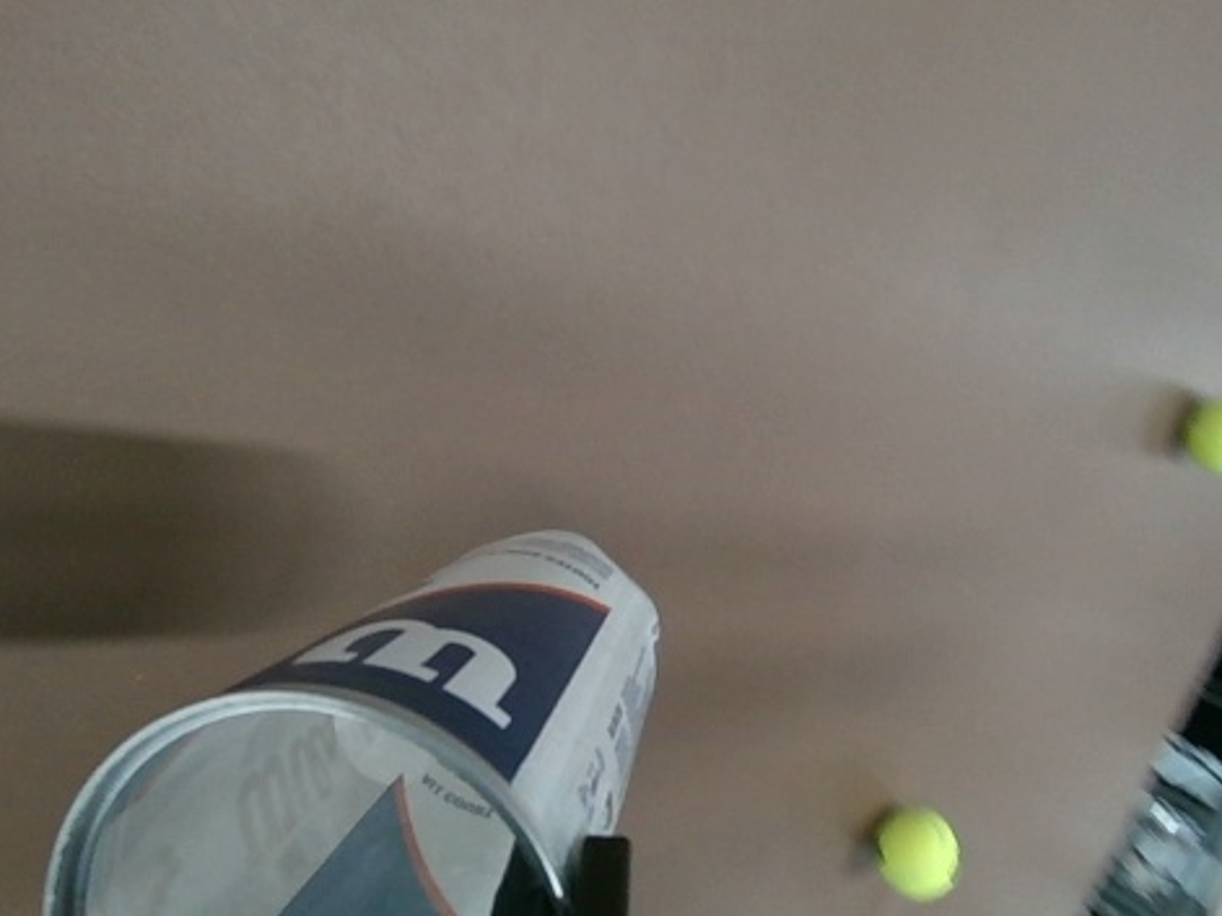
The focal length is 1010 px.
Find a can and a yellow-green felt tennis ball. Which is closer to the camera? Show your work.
Can: pixel (403, 782), depth ≈ 22.1 cm
Yellow-green felt tennis ball: pixel (917, 839), depth ≈ 79.5 cm
Depths: 22.1 < 79.5
Closer: can
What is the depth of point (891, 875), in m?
0.81
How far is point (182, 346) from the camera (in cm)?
34.4
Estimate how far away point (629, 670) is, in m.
0.22
